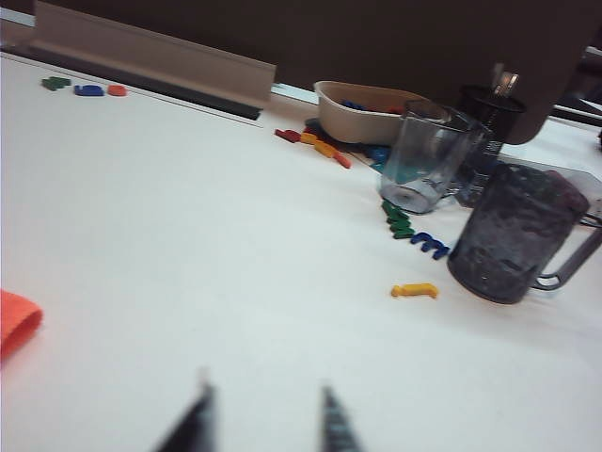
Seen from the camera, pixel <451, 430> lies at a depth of 255 millimeters.
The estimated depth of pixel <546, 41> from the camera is 592 millimeters.
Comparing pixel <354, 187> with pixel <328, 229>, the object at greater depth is pixel <354, 187>.
